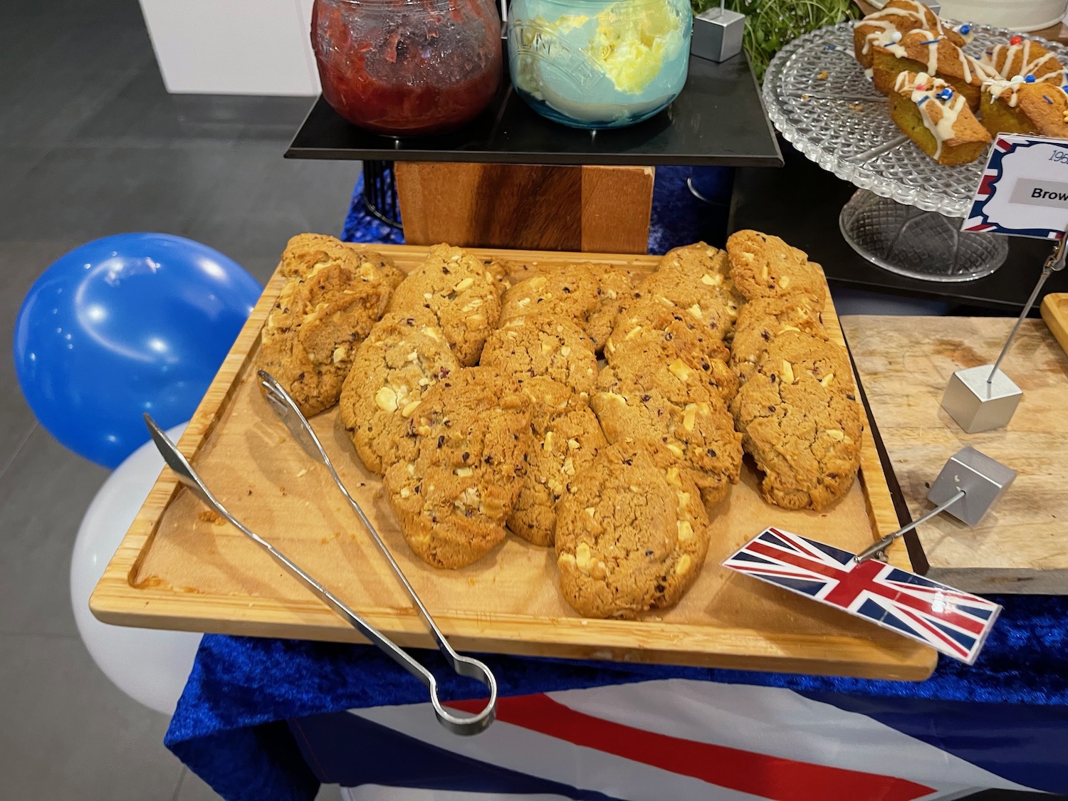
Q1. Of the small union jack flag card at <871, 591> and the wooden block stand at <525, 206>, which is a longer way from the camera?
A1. wooden block stand

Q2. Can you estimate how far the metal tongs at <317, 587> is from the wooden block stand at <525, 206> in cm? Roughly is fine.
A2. 27

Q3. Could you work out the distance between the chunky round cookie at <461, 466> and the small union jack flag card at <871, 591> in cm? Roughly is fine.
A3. 19

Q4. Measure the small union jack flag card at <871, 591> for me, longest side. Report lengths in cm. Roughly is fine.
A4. 11

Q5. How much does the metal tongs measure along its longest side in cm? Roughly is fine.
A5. 19

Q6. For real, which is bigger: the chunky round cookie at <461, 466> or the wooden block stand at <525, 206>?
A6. wooden block stand

